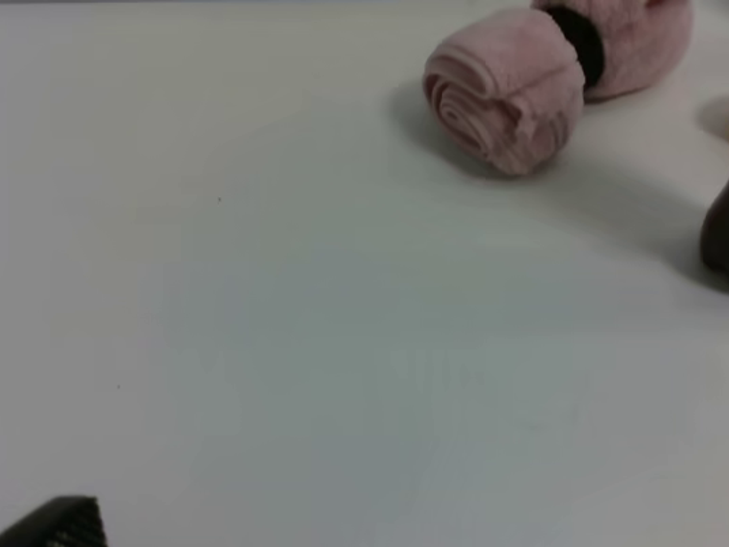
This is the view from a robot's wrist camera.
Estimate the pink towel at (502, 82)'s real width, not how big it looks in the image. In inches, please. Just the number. 3.4
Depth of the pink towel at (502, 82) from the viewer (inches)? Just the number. 18.0
